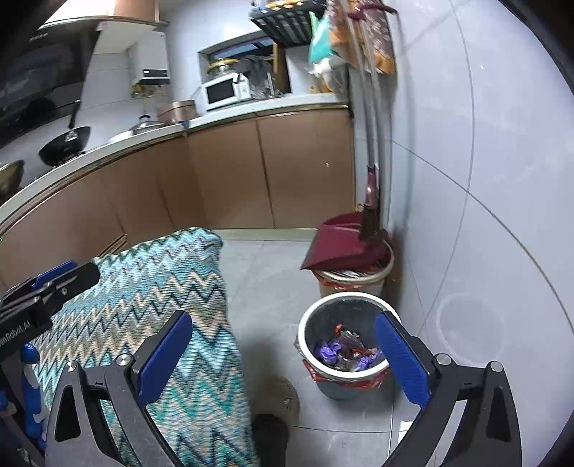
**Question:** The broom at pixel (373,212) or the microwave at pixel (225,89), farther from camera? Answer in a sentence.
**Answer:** Comparing the microwave at pixel (225,89) and the broom at pixel (373,212), the more distant object is the microwave.

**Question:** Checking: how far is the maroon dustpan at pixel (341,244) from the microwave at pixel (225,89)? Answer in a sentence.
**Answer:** The actual distance between the maroon dustpan at pixel (341,244) and the microwave at pixel (225,89) is close to 147.6 cm.

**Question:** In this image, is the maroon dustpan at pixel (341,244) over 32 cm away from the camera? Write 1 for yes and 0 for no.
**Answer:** 1

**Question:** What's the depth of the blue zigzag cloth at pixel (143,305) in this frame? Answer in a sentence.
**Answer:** The blue zigzag cloth at pixel (143,305) has a depth from the camera of 32.5 cm.

